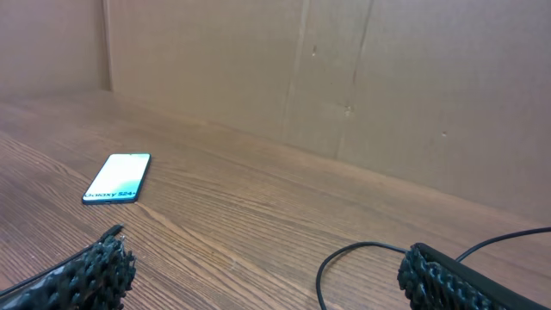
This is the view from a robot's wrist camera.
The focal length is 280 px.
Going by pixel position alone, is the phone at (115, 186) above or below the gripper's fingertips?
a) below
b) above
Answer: b)
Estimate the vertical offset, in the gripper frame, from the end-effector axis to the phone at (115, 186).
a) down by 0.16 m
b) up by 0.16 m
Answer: a)
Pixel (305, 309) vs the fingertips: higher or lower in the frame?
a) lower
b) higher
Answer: a)
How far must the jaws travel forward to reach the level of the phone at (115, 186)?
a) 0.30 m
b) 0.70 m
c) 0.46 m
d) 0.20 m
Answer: a)
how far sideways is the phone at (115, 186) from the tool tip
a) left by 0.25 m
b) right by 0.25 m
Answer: a)
